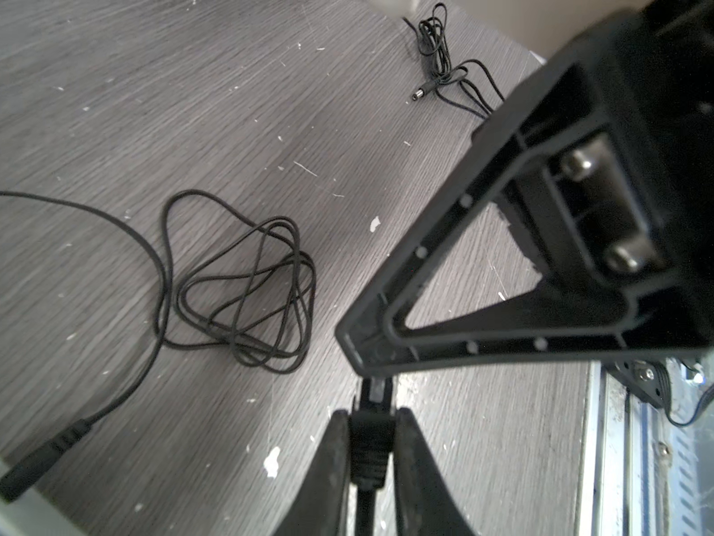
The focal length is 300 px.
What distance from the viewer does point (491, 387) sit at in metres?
0.201

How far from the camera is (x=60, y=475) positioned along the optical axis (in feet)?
0.387

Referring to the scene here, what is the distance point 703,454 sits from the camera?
257mm

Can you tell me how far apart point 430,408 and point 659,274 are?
14.5cm

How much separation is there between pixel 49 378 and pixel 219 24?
216 millimetres

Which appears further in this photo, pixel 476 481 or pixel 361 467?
pixel 476 481

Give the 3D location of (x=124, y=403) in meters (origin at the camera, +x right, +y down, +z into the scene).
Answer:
(-0.096, 0.052, 0.130)

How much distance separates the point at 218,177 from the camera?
17.3cm

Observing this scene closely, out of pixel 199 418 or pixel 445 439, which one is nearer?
pixel 199 418

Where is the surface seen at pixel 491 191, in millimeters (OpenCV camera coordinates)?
(30, -16, 66)

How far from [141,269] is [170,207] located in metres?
0.033

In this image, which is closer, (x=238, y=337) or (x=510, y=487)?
(x=238, y=337)

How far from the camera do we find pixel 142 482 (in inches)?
4.93

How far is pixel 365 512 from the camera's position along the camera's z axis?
9.2 centimetres

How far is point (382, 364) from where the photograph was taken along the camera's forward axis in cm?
8.1

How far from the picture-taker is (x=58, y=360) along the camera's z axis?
0.415 ft

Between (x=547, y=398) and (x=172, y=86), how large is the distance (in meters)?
0.316

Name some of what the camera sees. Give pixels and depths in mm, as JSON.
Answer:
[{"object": "black Ethernet plug", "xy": [371, 445], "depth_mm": 88}, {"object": "dark wood-grain table", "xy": [69, 116], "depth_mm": 154}]
